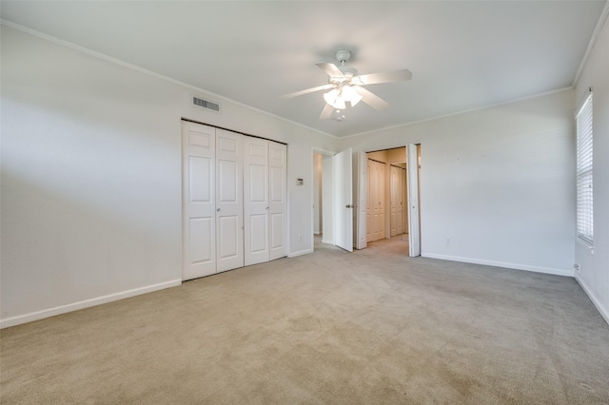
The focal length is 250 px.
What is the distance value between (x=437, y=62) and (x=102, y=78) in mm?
3782

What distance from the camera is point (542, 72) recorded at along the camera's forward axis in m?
3.17

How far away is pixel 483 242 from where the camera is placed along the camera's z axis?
4.32m

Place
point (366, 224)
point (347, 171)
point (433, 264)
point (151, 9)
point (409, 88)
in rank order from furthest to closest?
point (366, 224)
point (347, 171)
point (433, 264)
point (409, 88)
point (151, 9)

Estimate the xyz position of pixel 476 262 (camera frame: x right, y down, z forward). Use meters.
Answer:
(2.99, 1.05, 4.37)

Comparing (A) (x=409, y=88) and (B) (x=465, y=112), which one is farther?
(B) (x=465, y=112)

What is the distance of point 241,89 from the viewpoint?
360 cm

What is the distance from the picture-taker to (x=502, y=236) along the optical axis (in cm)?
414

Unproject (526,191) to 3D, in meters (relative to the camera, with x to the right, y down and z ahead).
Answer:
(3.49, -0.17, 3.94)

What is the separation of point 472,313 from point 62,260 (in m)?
4.08

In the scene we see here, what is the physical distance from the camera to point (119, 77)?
2879 mm

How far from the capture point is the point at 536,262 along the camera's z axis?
384cm

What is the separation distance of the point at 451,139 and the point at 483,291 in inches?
112

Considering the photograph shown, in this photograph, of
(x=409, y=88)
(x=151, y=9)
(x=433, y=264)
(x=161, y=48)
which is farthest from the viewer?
(x=433, y=264)

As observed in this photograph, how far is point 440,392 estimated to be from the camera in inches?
56.1

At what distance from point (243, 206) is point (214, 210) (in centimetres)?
53

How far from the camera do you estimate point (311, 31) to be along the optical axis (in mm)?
2361

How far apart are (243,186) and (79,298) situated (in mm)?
2431

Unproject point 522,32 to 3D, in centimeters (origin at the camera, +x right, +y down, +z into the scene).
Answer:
(209, -162, 240)

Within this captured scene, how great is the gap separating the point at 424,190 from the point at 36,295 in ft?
18.6

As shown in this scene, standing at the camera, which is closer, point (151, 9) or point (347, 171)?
point (151, 9)

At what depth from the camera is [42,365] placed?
5.56 ft

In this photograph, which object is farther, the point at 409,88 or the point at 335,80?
the point at 409,88
